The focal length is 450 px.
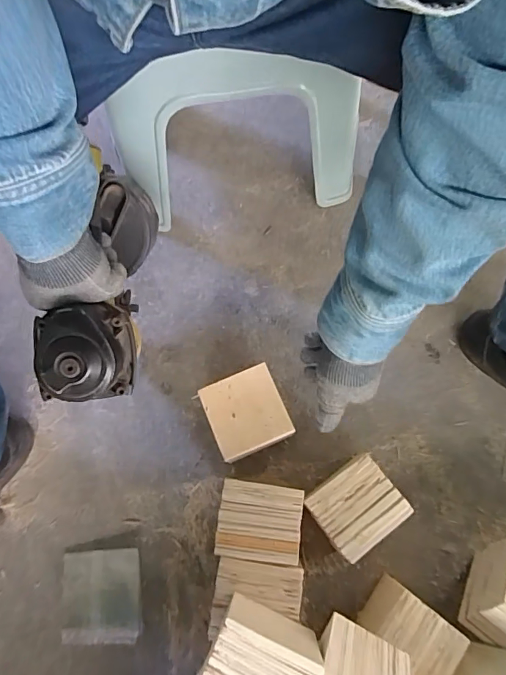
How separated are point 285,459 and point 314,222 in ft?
1.192

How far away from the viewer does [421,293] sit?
36.3 centimetres

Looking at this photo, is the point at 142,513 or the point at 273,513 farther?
the point at 142,513

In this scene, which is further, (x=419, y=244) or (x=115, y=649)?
(x=115, y=649)

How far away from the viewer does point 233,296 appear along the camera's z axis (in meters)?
0.681

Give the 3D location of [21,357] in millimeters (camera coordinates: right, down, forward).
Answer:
(-344, 29, 672)

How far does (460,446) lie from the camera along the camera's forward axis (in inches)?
24.16

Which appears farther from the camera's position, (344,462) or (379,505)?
(344,462)

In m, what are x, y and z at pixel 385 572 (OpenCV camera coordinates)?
(0.166, 0.295, 0.570)

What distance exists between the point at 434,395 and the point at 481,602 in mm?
248

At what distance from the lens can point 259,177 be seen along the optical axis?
0.740m

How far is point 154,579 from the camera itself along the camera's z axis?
0.566m

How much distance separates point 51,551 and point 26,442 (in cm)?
14.2

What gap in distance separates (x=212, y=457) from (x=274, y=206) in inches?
15.59

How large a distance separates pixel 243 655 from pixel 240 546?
0.117 m

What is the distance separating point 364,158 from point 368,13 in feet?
1.484

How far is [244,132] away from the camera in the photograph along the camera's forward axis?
0.771 metres

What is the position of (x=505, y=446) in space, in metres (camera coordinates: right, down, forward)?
(0.348, 0.150, 0.624)

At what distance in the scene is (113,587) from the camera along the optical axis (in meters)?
0.561

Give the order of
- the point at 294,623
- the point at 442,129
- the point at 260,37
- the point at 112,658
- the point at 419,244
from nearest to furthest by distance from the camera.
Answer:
the point at 442,129 → the point at 419,244 → the point at 260,37 → the point at 294,623 → the point at 112,658

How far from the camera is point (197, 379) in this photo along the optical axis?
643 millimetres

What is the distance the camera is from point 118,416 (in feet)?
2.064

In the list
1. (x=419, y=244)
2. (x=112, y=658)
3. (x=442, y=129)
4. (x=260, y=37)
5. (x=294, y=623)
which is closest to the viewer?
(x=442, y=129)
